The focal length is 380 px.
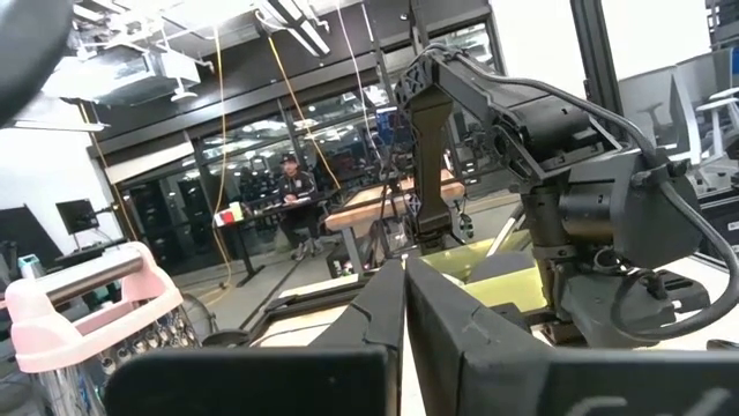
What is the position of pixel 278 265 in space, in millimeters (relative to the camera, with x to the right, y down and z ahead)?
(-1072, 618, 4307)

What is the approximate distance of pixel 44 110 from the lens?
3787 mm

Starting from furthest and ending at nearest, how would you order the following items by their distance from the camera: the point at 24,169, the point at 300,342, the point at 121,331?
the point at 24,169, the point at 300,342, the point at 121,331

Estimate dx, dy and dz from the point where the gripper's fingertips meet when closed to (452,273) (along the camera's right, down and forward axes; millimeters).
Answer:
(143, 99, 607)

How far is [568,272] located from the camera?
0.300m

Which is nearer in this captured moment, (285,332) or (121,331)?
(121,331)

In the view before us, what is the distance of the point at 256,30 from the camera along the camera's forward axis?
4061mm

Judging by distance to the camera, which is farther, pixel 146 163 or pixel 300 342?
pixel 146 163

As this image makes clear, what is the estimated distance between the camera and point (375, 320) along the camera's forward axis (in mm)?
68

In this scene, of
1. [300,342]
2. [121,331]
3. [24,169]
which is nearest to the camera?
[121,331]

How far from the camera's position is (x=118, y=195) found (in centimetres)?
449.3

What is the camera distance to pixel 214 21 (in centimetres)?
373.3

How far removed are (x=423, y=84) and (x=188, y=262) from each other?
4746 mm

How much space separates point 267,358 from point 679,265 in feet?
2.261

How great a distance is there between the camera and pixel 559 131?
314 millimetres

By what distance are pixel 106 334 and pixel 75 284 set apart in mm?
52

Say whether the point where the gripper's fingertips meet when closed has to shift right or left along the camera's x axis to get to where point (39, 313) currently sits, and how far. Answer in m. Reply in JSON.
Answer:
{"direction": "left", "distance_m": 0.261}

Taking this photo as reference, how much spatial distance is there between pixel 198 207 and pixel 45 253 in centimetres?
147.1

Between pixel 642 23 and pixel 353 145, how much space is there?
2.832 m

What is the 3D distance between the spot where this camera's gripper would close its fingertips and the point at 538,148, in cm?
25.3

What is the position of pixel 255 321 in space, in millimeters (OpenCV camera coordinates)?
(-235, 223, 755)

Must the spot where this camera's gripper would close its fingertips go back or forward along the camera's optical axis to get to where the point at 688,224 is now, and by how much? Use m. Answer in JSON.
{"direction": "forward", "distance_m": 0.137}

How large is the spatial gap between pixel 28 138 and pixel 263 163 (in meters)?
2.313

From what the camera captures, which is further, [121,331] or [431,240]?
[431,240]

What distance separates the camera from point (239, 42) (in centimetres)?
415.3

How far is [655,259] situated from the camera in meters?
0.247

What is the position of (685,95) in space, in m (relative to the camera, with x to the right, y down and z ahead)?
(2.370, -0.878, 2.798)
